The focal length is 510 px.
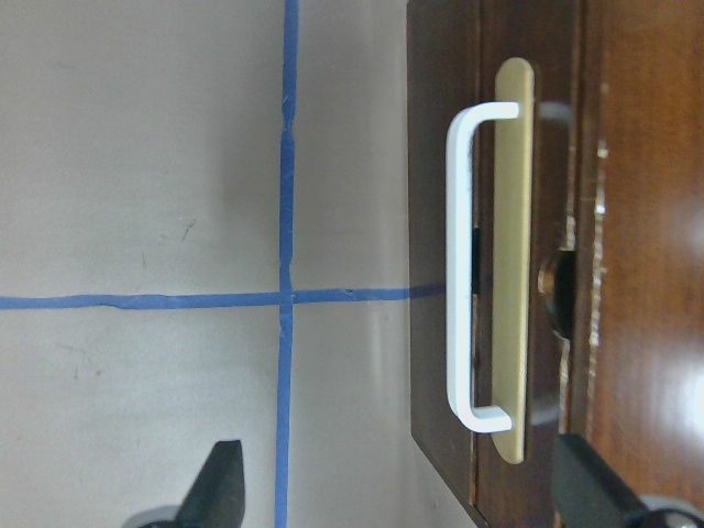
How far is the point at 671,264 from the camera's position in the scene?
0.21 meters

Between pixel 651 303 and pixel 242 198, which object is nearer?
pixel 651 303

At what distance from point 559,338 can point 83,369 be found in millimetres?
319

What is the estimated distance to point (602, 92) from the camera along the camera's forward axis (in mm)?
192

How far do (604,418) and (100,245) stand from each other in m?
0.32

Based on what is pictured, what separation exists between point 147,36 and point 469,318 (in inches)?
10.91

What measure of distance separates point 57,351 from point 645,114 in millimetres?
378

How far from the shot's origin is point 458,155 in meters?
0.24

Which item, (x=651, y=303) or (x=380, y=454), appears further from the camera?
(x=380, y=454)

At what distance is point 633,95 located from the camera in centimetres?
19.5

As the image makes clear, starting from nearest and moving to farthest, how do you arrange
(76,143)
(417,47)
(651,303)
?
1. (651,303)
2. (76,143)
3. (417,47)

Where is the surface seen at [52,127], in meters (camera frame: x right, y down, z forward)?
(-0.198, -0.091, 0.333)

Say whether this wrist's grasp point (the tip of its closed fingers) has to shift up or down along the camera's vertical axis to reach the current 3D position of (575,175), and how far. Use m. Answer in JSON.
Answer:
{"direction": "up", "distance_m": 0.095}

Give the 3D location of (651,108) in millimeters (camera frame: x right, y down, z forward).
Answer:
(116, -62, 198)

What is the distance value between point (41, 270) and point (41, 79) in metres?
0.12

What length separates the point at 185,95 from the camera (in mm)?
351

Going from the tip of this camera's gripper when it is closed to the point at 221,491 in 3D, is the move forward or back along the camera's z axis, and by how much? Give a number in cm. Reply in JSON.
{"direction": "back", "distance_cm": 3.7}

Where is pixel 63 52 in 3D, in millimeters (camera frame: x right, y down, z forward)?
(-188, -138, 328)

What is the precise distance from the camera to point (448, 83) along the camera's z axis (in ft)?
1.04

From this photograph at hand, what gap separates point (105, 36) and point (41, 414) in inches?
10.39

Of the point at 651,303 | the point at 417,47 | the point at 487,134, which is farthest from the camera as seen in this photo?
the point at 417,47

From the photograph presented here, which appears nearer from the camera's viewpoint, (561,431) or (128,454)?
(561,431)

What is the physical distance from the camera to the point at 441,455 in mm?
373

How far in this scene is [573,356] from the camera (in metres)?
0.22

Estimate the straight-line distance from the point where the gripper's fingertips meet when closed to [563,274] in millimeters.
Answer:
114

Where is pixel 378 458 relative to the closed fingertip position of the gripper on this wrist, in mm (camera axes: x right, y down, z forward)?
(8, 108, 278)

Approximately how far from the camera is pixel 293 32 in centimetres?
36.3
